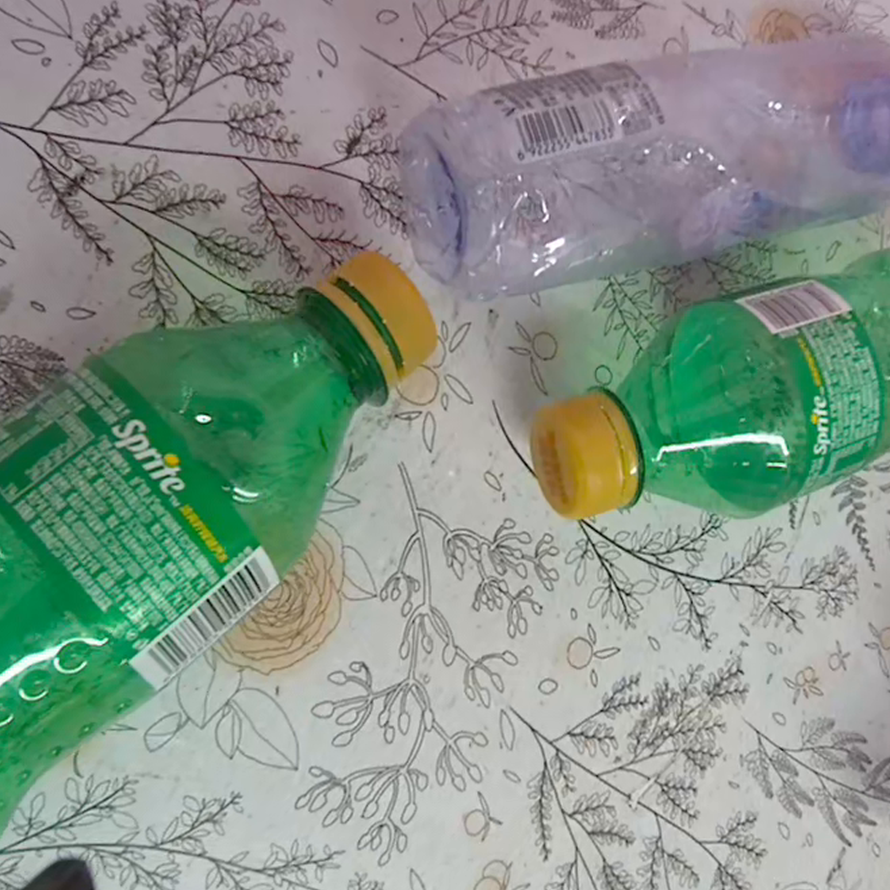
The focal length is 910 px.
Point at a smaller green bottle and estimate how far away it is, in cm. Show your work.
Pixel: (795, 376)
Edge pixels: (734, 297), (813, 489)
Span in pixels = √((813 - 734)² + (489 - 297)²) = 208 px
True span ≈ 5.5 cm
Depth = focal length × true span / span in pixels = 910 × 5.5 / 208 = 24.1 cm
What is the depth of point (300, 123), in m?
0.246
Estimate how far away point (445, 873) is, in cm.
26.2
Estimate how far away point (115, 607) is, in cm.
17.0
